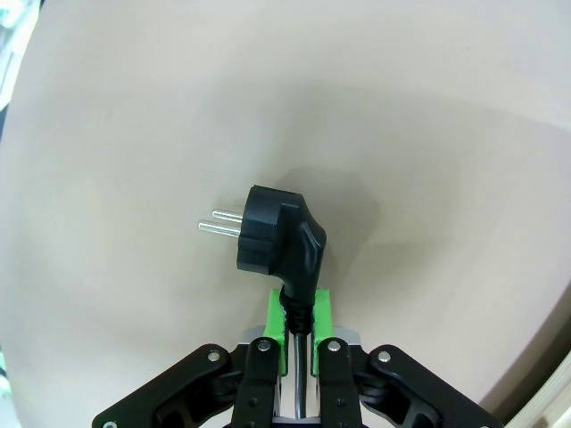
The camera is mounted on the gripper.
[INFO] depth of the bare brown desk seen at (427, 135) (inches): 5.7
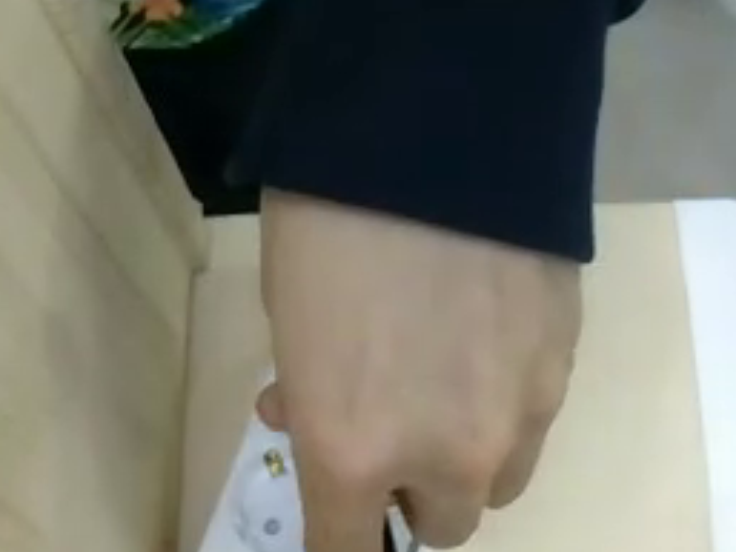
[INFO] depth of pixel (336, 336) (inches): 8.8
